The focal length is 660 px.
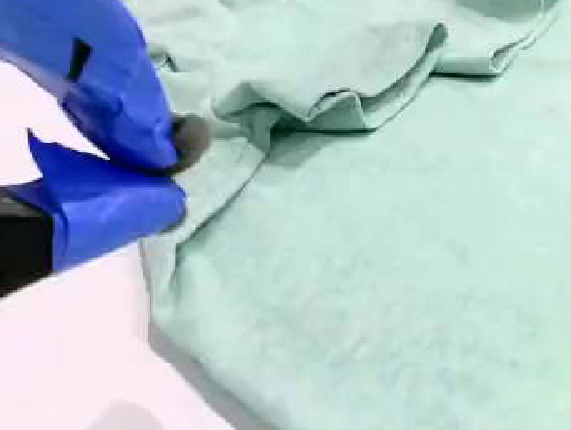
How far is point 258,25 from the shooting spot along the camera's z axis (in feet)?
0.689

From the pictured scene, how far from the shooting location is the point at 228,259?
14.1 centimetres

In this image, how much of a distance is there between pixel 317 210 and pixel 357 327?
0.036 m

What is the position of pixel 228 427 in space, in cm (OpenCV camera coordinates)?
(-1.0, 3.6, 11.0)

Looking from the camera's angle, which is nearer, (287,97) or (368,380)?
(368,380)

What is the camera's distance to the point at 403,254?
0.139m

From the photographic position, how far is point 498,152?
0.537ft

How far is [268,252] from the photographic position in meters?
0.142

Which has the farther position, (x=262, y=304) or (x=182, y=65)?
(x=182, y=65)

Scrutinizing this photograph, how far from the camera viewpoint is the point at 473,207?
14.9 centimetres

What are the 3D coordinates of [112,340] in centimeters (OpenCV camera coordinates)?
(-3.4, 2.5, 12.7)

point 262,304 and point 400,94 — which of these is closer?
point 262,304

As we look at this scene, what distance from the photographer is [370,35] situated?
0.196 metres

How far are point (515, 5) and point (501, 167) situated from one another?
74mm

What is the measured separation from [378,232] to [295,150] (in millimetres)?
37

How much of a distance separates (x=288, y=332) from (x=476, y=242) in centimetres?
4.5

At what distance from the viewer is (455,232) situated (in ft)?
0.469

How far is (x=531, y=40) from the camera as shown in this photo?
7.95 inches

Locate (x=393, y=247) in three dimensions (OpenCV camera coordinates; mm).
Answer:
(22, 7, 141)

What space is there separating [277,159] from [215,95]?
28 millimetres

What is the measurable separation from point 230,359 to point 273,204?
46 millimetres
